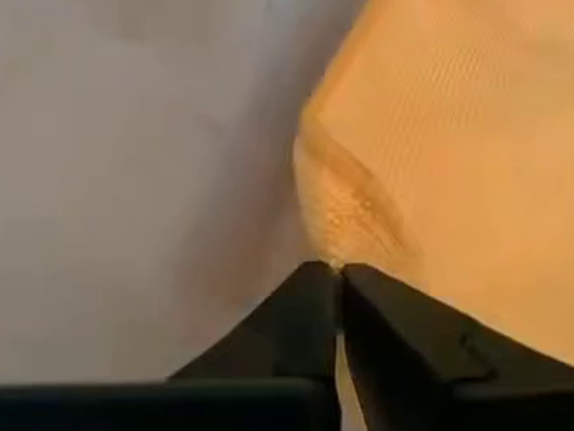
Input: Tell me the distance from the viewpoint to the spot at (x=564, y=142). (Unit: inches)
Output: 6.6 inches
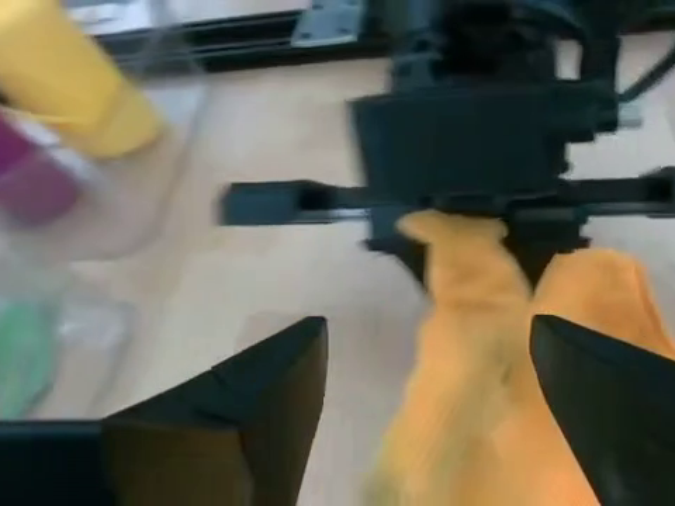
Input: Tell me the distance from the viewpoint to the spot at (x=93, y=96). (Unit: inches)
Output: 15.3 inches
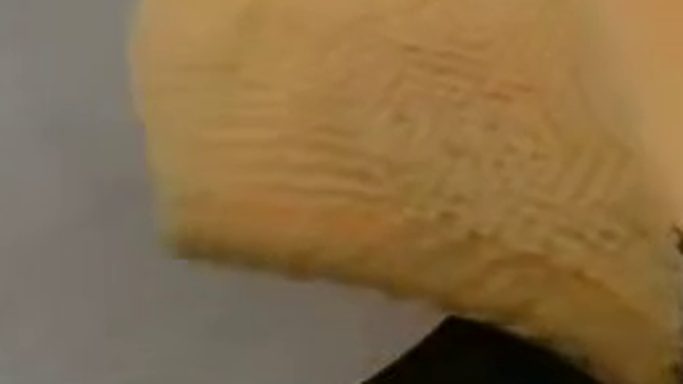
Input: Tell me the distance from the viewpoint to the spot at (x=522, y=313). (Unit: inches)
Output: 2.9 inches
